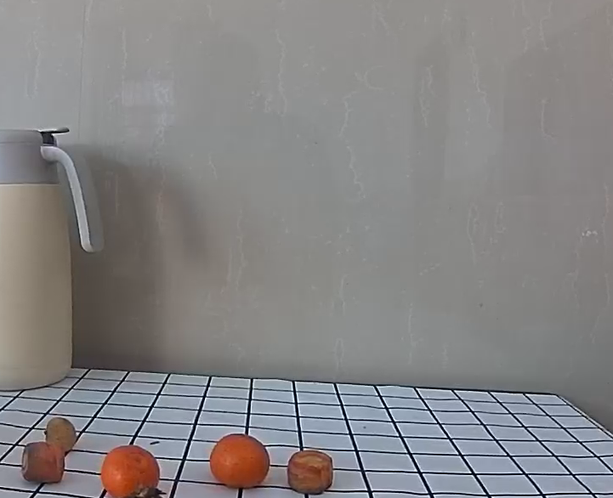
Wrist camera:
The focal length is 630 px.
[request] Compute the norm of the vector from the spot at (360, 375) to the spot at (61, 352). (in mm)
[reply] Just about 359 mm.
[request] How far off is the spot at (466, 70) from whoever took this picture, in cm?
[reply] It's roughly 76.6 cm from the lens.
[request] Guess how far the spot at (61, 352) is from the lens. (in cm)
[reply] The depth is 65.3 cm.
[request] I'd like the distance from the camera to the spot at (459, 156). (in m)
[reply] It's roughly 0.770 m from the lens.
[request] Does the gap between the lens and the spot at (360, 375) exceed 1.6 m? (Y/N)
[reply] N
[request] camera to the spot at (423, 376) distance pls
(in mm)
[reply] It's 778 mm away.
